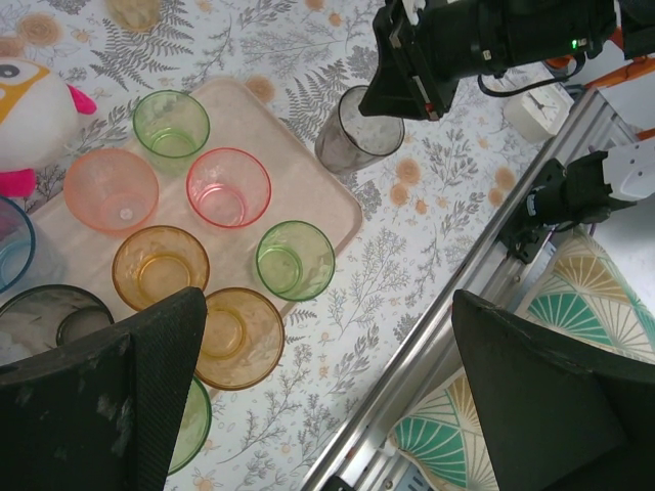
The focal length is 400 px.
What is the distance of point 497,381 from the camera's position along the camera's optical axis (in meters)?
0.11

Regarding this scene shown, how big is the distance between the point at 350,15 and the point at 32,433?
0.66 meters

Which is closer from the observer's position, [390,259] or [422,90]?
[422,90]

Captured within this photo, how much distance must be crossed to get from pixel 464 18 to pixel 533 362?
0.912 feet

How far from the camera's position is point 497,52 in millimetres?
285

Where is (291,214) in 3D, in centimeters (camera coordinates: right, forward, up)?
(-4.1, 50.9, 4.1)

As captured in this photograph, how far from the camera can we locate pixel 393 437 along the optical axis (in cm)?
41.4

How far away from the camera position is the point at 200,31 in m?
0.52

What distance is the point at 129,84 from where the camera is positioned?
0.47m

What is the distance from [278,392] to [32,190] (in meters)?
0.34

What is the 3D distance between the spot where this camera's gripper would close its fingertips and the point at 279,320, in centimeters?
20.3

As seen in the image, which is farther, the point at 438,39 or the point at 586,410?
the point at 438,39

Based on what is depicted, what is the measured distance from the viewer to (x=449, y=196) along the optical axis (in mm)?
603

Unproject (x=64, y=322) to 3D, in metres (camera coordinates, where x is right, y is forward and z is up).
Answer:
(-0.253, 0.389, -0.075)

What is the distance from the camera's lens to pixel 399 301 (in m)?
0.54

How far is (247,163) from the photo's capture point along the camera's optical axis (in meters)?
0.42

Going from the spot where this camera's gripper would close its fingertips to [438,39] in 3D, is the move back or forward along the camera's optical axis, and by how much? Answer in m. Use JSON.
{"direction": "forward", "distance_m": 0.149}

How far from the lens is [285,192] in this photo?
51.2 centimetres

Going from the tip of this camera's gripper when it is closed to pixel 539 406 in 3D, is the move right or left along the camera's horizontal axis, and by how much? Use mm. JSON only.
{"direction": "right", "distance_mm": 46}

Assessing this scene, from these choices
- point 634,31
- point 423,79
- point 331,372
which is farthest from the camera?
point 331,372

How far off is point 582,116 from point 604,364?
2.739 feet

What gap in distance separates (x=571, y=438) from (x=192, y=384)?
292 millimetres

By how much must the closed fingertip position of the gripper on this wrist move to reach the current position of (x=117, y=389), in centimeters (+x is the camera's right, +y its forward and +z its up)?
(-4.7, -6.1, -1.3)

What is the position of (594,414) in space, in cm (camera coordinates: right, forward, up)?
(4.7, 6.9, -2.9)

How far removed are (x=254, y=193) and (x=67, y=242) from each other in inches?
8.05

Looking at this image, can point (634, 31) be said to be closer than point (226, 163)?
Yes

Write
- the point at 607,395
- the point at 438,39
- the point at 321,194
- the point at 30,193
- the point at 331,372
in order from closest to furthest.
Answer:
the point at 607,395 < the point at 438,39 < the point at 30,193 < the point at 331,372 < the point at 321,194
